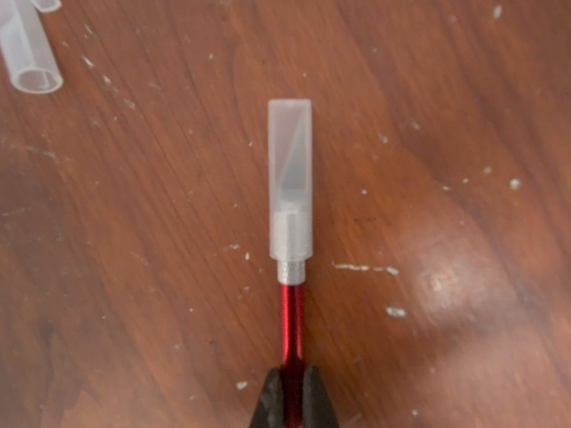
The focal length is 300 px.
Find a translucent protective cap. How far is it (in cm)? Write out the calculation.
Position in the image: (285, 250)
Endpoints: (269, 181), (312, 180)
Span in pixels = √((312 − 269)² + (181 − 180)²) = 43 px
Physical span ≈ 1.2 cm
Depth = focal length × physical span ÷ span in pixels = 300 × 1.2 ÷ 43 = 8.4 cm
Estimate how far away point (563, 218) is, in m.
0.08
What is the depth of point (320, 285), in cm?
9.1
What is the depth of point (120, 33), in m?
0.09
